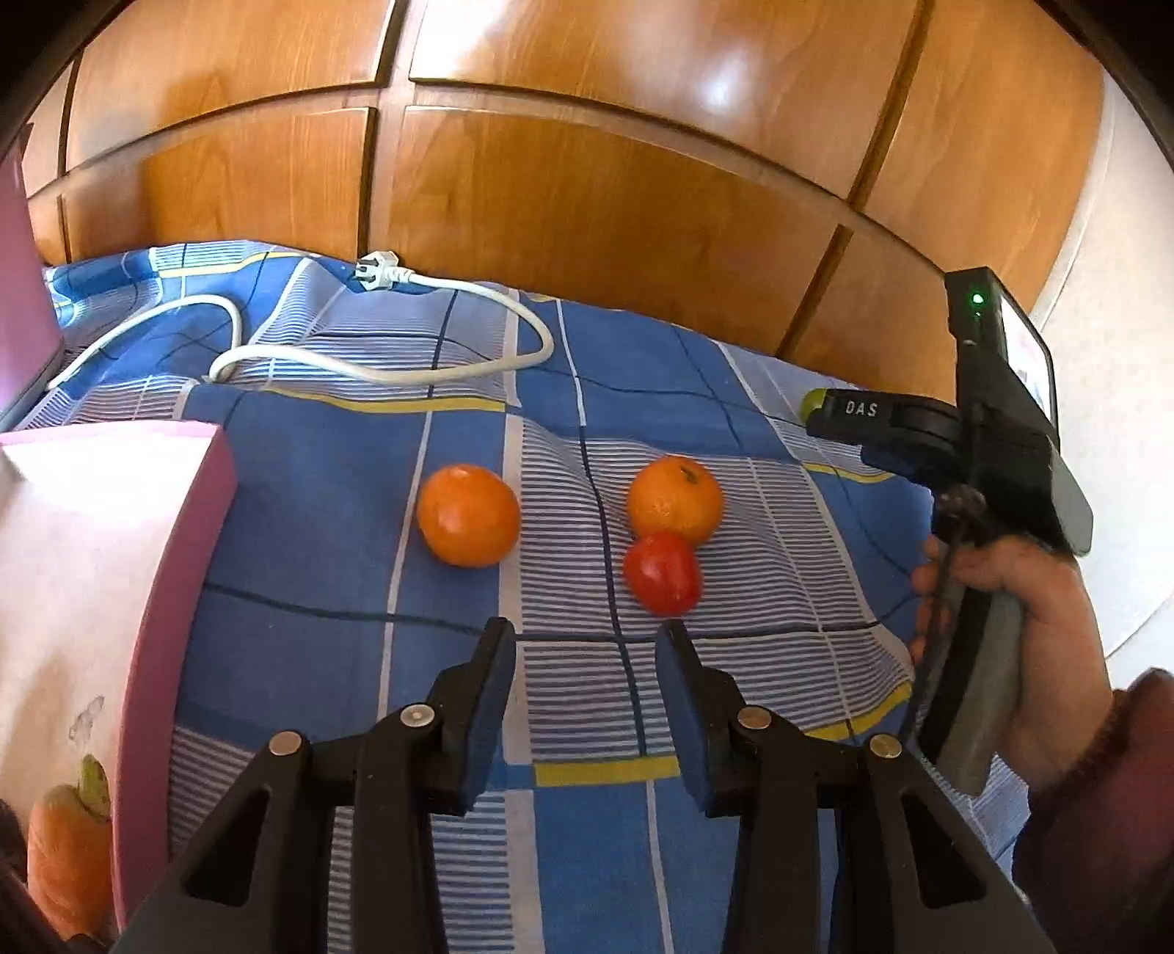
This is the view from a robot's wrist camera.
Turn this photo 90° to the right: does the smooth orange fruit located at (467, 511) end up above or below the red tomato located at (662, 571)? above
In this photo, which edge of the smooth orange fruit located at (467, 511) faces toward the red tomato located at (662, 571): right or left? right
